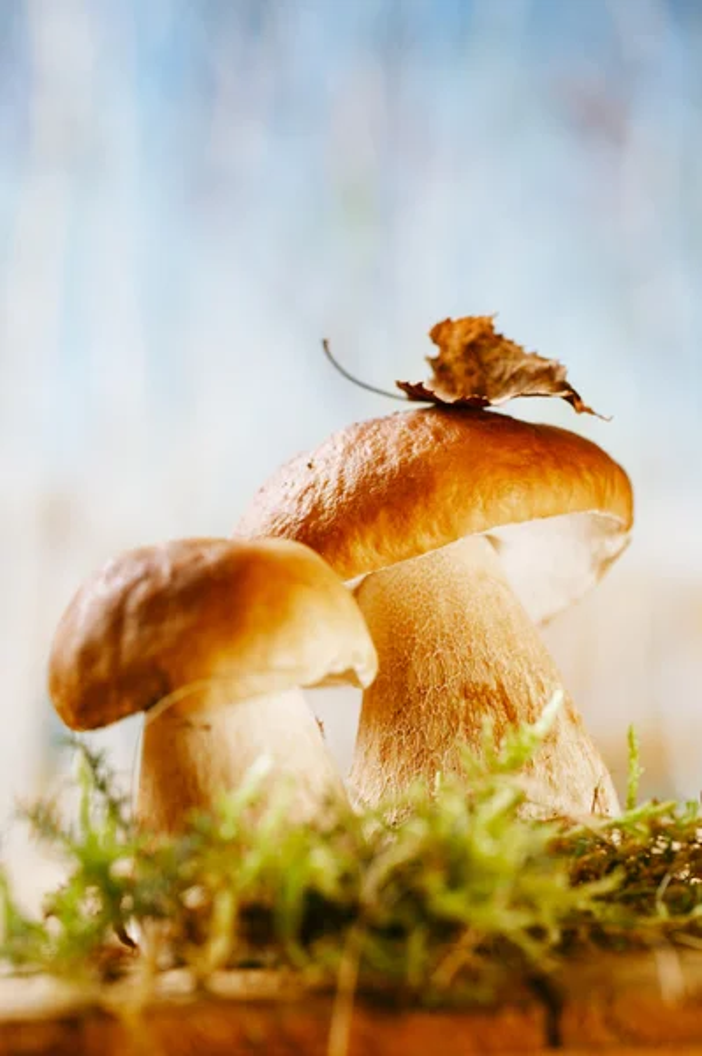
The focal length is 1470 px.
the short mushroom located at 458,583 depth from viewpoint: 36.3cm.
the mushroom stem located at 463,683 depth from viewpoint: 34.9cm.
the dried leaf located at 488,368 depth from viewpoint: 35.9cm.
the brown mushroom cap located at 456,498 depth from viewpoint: 32.6cm.
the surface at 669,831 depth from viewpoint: 29.7cm.
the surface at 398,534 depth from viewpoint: 32.5cm.
